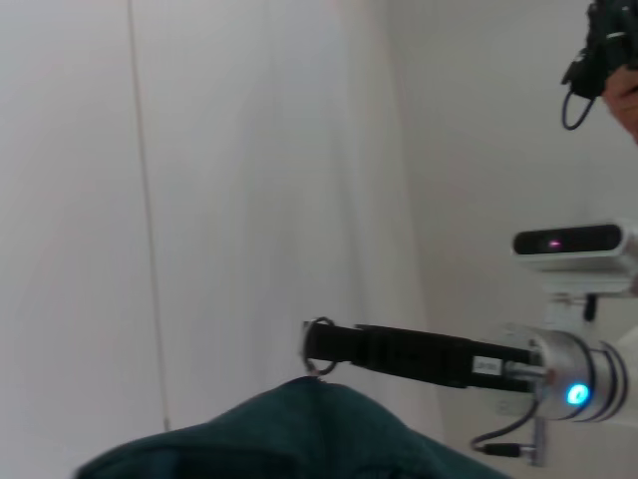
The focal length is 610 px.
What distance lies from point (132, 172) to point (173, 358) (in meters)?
0.204

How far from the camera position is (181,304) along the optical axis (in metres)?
0.682

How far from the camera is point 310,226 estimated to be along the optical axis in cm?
101.3

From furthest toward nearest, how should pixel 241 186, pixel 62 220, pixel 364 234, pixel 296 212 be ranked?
1. pixel 364 234
2. pixel 296 212
3. pixel 241 186
4. pixel 62 220

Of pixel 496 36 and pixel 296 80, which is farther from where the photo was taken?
pixel 496 36

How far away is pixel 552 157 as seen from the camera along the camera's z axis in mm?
1427

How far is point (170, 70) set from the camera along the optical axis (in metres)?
0.732

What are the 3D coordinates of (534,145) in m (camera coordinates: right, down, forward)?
(0.524, -0.229, 1.444)

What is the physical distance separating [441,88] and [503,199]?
32.6 cm

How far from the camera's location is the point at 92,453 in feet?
1.781

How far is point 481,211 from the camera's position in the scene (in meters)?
1.478

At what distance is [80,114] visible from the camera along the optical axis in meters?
0.591

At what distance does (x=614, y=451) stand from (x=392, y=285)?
1.935ft

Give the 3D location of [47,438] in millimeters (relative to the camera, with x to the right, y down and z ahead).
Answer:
(-218, 161, 503)

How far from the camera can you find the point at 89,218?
1.900 ft

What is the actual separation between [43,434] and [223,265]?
313 mm

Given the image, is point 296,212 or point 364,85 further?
point 364,85

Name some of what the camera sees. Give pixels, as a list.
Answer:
- bag [299, 439]
